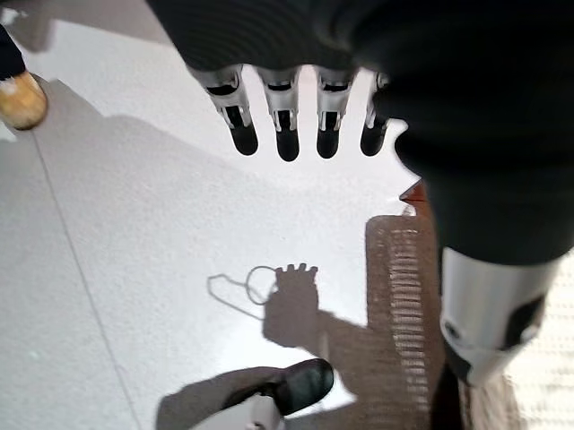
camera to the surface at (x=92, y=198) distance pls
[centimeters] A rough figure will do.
59

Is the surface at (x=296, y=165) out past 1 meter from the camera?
Nope.

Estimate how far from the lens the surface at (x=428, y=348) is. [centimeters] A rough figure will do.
52

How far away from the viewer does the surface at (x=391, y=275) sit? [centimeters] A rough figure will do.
56

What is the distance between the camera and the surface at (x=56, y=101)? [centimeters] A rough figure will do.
67

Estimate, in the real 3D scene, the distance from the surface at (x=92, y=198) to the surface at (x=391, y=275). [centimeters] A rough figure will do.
63

